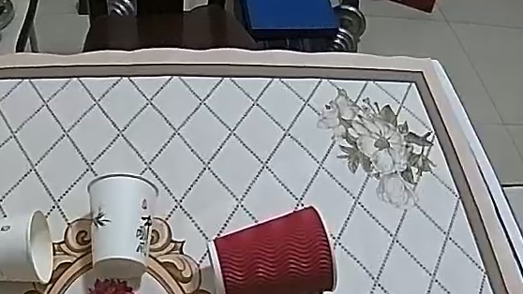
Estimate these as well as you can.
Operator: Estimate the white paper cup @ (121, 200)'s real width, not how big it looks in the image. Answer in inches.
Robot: 2.2 inches
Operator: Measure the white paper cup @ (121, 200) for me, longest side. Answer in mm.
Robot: 101 millimeters
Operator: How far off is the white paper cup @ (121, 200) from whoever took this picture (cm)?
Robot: 55.7 centimeters
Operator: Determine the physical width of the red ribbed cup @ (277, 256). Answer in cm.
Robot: 6.9 centimeters
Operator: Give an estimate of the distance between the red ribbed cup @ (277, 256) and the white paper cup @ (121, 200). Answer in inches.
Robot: 6.3 inches
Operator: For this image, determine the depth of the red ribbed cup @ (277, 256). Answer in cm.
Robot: 52.8 centimeters
